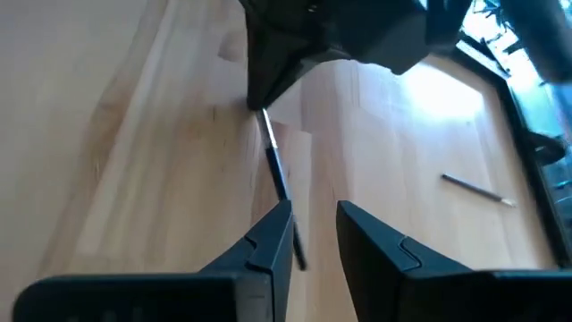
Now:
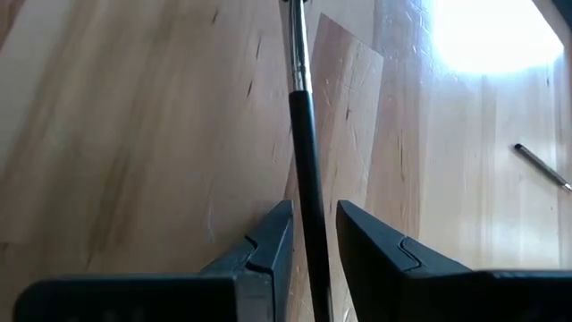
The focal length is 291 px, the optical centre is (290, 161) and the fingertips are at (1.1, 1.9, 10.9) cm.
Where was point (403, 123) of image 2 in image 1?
[332, 173]
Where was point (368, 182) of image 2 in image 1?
[309, 217]
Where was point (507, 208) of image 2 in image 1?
[442, 224]
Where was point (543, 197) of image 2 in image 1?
[482, 212]
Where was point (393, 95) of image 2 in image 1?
[322, 156]
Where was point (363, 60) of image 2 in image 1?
[296, 139]
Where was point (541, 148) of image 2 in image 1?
[470, 174]
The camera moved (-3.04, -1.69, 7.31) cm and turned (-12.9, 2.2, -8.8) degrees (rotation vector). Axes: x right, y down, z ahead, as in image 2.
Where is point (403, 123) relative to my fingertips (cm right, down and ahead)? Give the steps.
Match in image 1: (332, 173)
Lens distortion: small
With the camera's turn undone = (332, 173) rotated by (12.9, -2.2, 8.8) degrees = (324, 113)
Disparity in x = 324 - 403 = -79 px
Pixels from centre = 324 - 290 = 34 px
Depth = (focal length * move right - pixels from centre * move ahead) / disparity = (291 * (-3.04) - 34 * 7.31) / (-79) = (-884.64 - 248.54) / (-79) = -1133.18 / (-79) = 14.3 cm
Right of the camera = (x - centre x) * depth / focal length = (403 - 290) * 14.3 / 291 = 5.6 cm
Down from the camera = (y - centre y) * depth / focal length = (123 - 161) * 14.3 / 291 = -1.9 cm
Offset = (right, down, depth) - fingertips = (5.6, -1.9, 14.3) - (1.1, 1.9, 10.9) = (4.5, -3.8, 3.4) cm
Would closing now pinch that exact spot? no
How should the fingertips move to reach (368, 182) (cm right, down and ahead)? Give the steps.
Match in image 1: (309, 217)
Lens distortion: small
With the camera's turn undone = (309, 217) rotated by (12.9, -2.2, 8.8) degrees = (294, 152)
Disparity in x = 294 - 368 = -74 px
Pixels from centre = 294 - 290 = 4 px
Depth = (focal length * move right - pixels from centre * move ahead) / disparity = (291 * (-3.04) - 4 * 7.31) / (-74) = (-884.64 - 29.24) / (-74) = -913.88 / (-74) = 12.3 cm
Right of the camera = (x - centre x) * depth / focal length = (368 - 290) * 12.3 / 291 = 3.3 cm
Down from the camera = (y - centre y) * depth / focal length = (182 - 161) * 12.3 / 291 = 0.9 cm
Offset = (right, down, depth) - fingertips = (3.3, 0.9, 12.3) - (1.1, 1.9, 10.9) = (2.2, -1.0, 1.4) cm
Would closing now pinch that exact spot? no
